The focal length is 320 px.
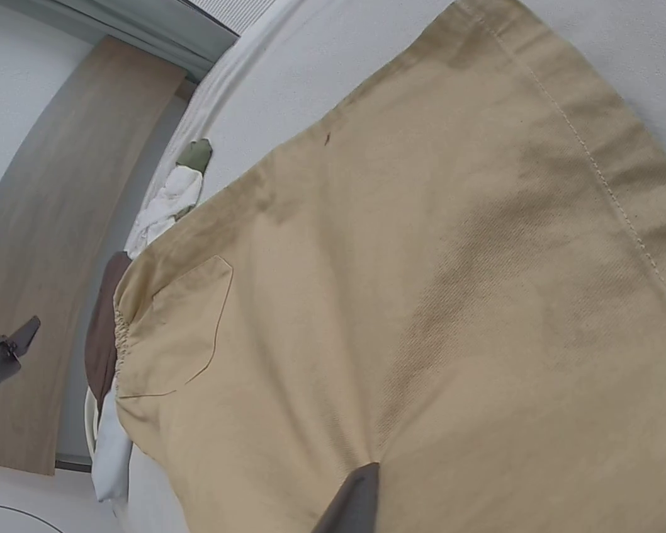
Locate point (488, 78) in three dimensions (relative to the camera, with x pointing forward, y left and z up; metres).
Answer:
(0.116, -0.061, 0.079)

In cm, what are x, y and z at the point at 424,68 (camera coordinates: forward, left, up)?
(15.1, -4.4, 10.2)

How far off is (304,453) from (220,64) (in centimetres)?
131.0

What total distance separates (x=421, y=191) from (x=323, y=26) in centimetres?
35.8

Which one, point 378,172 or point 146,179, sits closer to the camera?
point 378,172

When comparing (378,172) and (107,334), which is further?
(107,334)

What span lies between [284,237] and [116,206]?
1087 mm

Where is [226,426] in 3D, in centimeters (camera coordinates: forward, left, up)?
(15.3, 5.6, -8.0)

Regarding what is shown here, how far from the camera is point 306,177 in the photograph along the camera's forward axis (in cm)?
19.2

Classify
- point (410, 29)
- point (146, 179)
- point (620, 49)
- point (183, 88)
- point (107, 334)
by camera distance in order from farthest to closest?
point (183, 88) > point (146, 179) > point (107, 334) > point (410, 29) > point (620, 49)

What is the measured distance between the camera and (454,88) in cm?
12.9

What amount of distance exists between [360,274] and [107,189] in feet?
3.816

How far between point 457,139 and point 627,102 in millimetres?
62

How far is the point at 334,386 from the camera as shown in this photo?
0.395 feet

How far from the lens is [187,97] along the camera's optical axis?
4.248 ft

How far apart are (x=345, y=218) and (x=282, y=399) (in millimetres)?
86

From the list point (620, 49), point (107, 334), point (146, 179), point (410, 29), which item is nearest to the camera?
point (620, 49)

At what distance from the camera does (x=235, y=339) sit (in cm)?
18.5

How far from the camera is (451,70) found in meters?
0.136

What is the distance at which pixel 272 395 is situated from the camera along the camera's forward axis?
0.145m

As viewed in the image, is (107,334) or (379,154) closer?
(379,154)

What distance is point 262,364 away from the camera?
15.8cm

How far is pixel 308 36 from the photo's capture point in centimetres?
37.9
